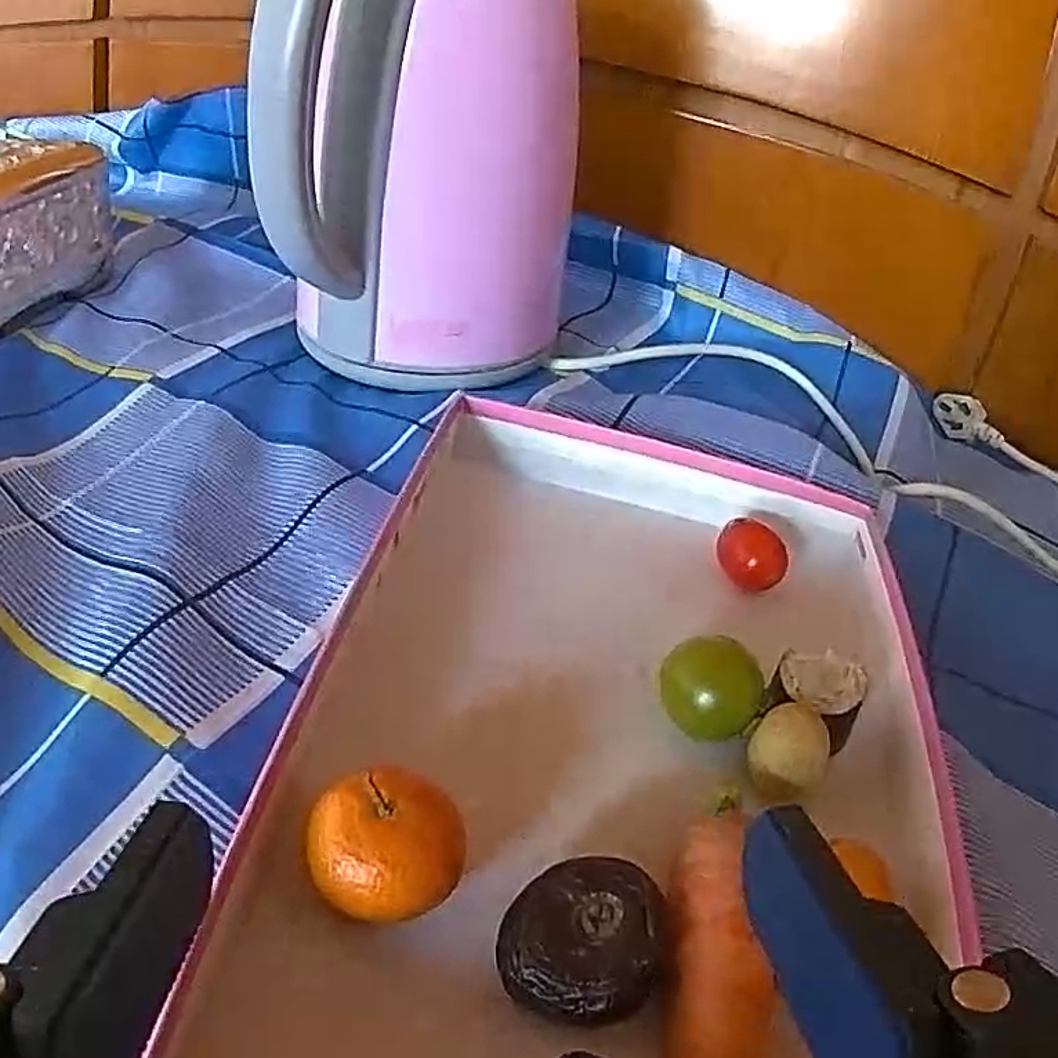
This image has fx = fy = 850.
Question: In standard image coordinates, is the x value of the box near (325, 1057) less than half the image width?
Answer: yes

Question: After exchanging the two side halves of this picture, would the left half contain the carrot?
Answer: yes

